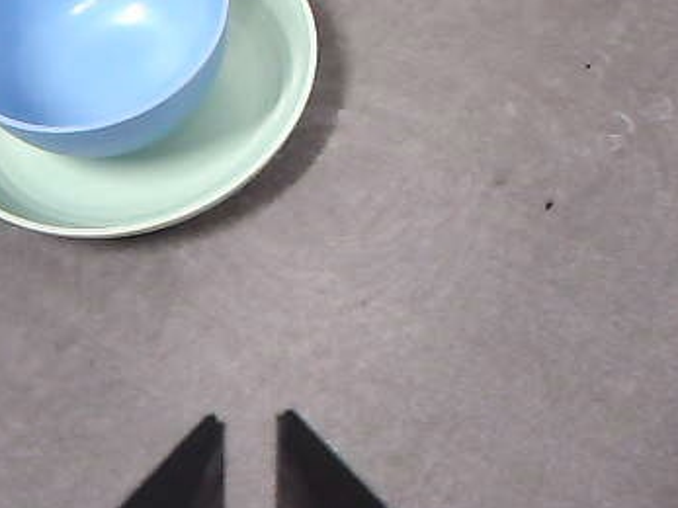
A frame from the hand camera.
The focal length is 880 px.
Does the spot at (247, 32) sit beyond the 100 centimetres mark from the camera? nope
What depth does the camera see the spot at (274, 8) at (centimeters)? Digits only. 45.1
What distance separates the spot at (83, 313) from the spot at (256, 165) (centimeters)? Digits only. 10.5
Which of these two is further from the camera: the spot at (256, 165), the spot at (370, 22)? spot at (370, 22)
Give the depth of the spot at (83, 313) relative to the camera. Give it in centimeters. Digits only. 39.3
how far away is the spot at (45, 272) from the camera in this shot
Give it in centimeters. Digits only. 40.4
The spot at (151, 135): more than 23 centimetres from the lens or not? yep
